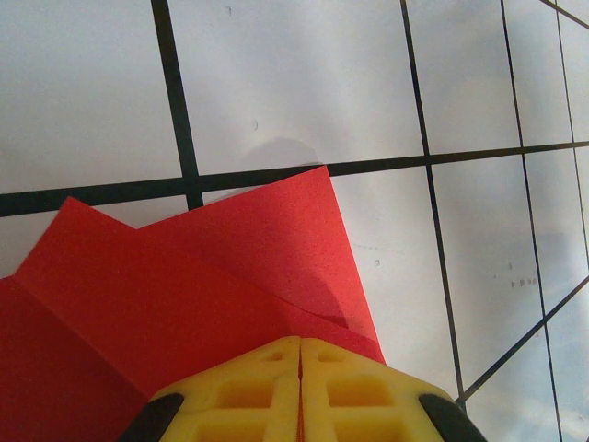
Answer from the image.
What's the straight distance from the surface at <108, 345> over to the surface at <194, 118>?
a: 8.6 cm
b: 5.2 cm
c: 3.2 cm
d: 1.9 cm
b
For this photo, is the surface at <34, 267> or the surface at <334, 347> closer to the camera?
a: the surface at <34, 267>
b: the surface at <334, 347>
a
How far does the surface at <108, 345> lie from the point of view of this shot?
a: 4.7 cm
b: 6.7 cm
b
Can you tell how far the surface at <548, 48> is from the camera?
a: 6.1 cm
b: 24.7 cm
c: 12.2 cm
b
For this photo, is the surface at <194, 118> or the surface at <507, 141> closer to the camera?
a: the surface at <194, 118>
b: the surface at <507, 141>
a
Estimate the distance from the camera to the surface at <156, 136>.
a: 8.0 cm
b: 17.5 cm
a
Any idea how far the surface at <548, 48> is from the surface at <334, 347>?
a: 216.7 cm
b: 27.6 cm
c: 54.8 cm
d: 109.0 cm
b
